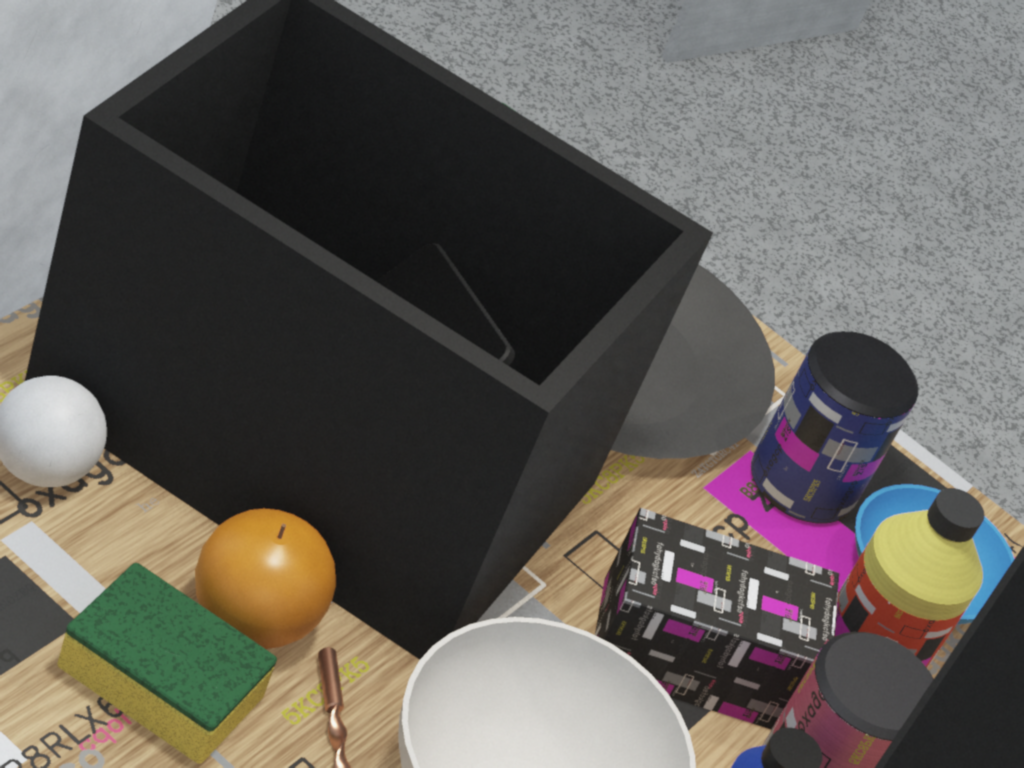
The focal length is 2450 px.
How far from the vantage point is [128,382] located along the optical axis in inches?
55.35

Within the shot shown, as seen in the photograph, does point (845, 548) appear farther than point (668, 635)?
Yes

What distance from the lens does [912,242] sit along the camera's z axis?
129.16 inches

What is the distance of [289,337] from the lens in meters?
1.321

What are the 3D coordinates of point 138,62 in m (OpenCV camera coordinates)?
(-0.290, -0.250, 1.901)

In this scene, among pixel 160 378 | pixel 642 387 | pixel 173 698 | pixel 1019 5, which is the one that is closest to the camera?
pixel 173 698

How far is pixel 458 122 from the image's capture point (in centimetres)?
143.2

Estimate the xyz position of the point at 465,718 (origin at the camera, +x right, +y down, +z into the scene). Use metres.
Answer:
(-0.026, 0.187, 1.366)

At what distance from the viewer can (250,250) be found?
4.270 ft

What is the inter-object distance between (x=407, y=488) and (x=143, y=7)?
66.0cm

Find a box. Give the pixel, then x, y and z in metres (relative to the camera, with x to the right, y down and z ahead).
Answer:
[716, 616], at (0.117, 0.133, 1.402)

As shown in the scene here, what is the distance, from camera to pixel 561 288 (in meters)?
1.459

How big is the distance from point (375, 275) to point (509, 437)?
28.0 centimetres

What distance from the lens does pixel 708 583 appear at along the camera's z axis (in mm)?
1419

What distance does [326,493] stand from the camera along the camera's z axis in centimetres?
137.2

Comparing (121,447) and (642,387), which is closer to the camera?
(121,447)

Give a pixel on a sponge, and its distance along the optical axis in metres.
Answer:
[166,662], 1.307 metres

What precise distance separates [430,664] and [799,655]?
22.1 centimetres

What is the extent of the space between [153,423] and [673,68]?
82.03 inches
